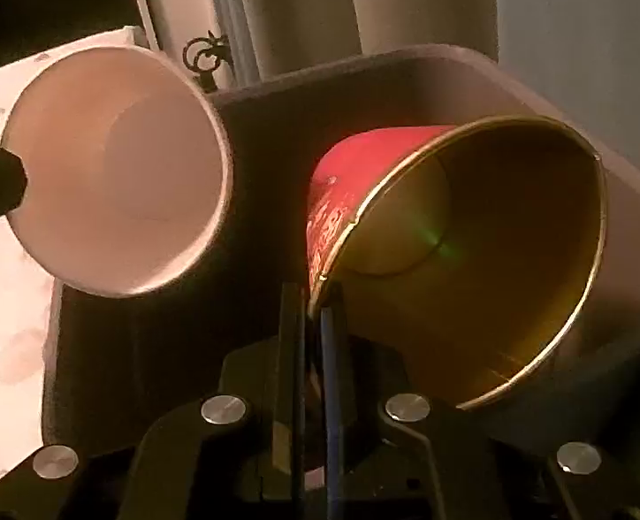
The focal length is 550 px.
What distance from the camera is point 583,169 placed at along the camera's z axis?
0.394 ft

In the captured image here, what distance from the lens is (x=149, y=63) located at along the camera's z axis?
0.461ft

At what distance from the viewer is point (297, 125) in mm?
310

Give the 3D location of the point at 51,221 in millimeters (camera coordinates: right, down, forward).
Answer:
(-84, -10, 158)

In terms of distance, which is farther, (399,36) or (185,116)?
(399,36)

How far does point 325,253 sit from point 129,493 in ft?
0.210

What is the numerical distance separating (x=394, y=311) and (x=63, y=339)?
0.109 m

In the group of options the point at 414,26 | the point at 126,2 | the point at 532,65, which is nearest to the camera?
the point at 532,65

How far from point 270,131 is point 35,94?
17.9 centimetres

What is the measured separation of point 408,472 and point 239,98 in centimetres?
25.4

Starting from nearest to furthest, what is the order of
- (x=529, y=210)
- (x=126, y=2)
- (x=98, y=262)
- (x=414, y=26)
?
(x=529, y=210) → (x=98, y=262) → (x=414, y=26) → (x=126, y=2)

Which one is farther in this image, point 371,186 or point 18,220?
point 18,220

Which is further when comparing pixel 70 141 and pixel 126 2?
pixel 126 2

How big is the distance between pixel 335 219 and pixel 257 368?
38 mm

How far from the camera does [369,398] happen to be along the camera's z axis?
0.089 meters

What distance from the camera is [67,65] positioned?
0.450 ft

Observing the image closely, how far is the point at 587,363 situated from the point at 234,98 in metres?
0.229

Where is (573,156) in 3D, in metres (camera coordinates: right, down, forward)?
(0.061, -0.023, 0.121)

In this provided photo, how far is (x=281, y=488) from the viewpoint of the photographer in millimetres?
76

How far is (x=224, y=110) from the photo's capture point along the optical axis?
0.293m

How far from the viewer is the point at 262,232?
0.340 metres

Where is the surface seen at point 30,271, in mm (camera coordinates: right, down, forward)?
(-153, 11, 263)

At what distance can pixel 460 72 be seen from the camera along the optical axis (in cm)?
29.0
